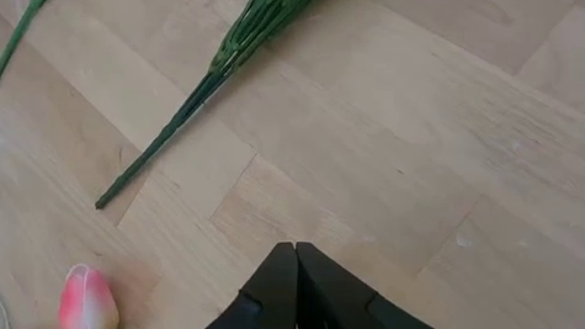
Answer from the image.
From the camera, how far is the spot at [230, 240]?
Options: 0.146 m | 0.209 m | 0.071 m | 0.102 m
0.209 m
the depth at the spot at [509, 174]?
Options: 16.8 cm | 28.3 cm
16.8 cm
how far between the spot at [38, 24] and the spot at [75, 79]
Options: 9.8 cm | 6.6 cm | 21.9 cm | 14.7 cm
6.6 cm
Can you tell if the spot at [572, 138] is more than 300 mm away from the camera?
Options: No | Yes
No
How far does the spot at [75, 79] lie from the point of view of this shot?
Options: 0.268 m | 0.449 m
0.268 m
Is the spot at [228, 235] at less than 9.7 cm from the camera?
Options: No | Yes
No
